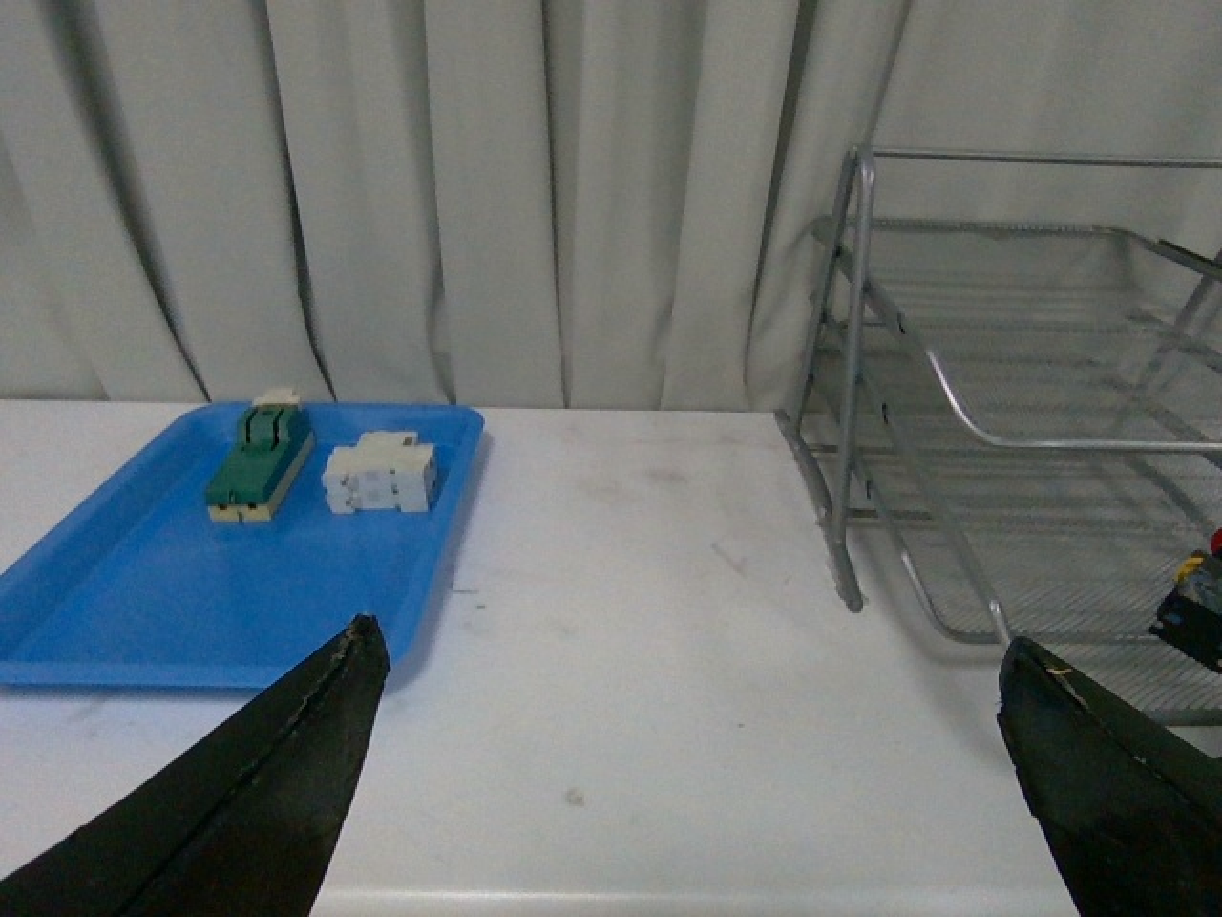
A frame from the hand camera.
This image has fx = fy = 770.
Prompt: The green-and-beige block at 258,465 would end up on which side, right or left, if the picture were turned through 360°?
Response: left

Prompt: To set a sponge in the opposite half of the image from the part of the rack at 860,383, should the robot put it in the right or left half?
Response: left

